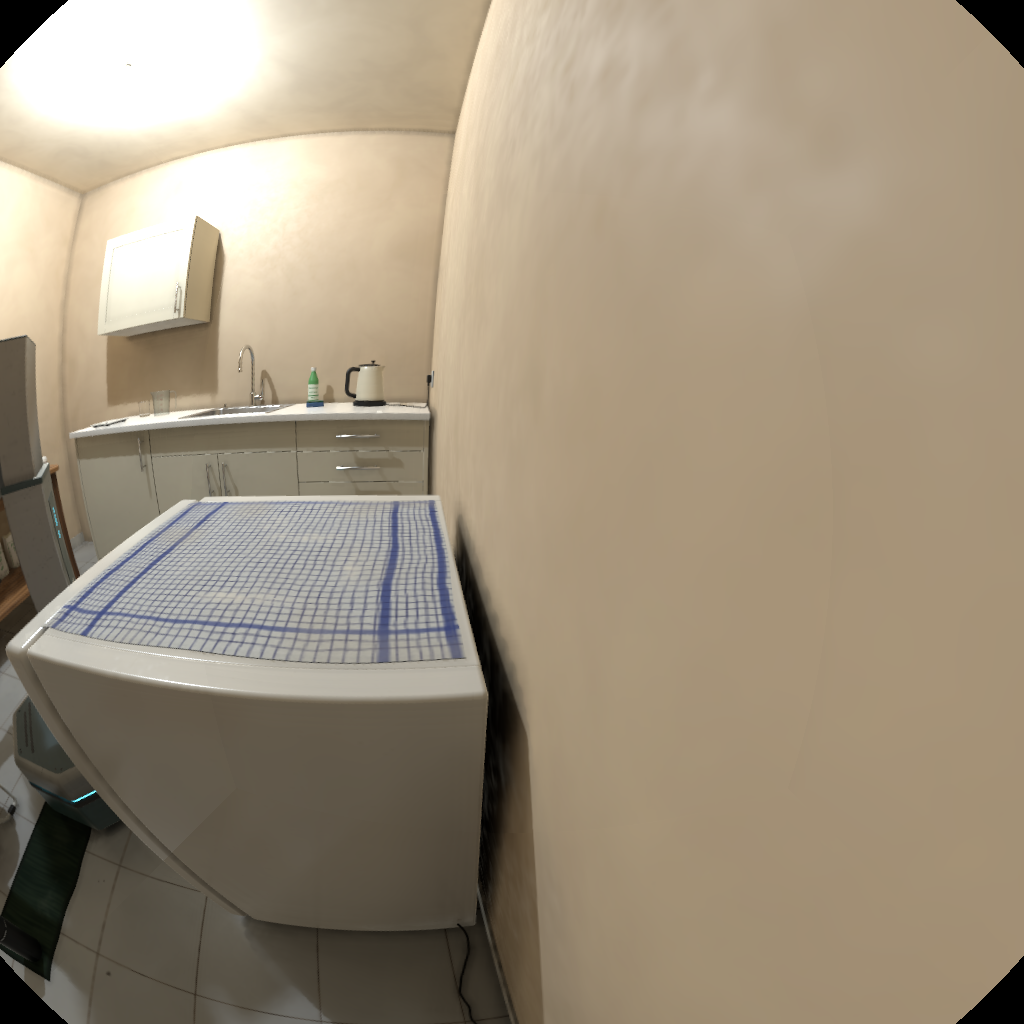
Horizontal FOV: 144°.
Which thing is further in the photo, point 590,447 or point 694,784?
point 590,447

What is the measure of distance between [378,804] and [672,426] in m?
0.436

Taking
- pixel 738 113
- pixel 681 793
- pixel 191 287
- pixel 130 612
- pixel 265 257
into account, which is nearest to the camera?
pixel 738 113

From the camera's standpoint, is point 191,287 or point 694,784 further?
point 191,287

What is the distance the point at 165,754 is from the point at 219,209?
112.53 inches

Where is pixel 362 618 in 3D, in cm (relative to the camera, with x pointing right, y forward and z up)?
(-15.2, 38.6, -10.8)

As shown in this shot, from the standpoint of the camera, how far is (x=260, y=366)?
1.988 metres

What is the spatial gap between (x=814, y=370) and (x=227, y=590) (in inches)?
20.82

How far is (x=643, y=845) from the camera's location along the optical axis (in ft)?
0.422

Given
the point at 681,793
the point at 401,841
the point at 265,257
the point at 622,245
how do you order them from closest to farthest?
the point at 681,793 < the point at 622,245 < the point at 401,841 < the point at 265,257

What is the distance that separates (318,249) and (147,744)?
248.3cm

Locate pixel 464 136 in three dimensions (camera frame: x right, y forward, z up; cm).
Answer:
(-17.6, 105.3, 139.0)

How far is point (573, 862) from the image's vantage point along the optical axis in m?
0.197

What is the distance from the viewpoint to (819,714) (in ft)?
0.222

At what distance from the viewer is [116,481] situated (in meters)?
1.449

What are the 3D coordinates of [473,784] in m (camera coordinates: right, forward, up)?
(-0.039, 0.348, -0.275)

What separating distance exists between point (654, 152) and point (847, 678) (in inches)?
7.59

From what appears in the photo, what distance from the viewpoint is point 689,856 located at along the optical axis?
0.100 meters

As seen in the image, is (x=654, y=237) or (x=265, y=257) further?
(x=265, y=257)

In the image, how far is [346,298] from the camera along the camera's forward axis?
1988 millimetres

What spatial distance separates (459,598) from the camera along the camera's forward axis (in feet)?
1.462

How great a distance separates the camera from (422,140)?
1.713 meters

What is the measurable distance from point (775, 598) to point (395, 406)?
2.122 m
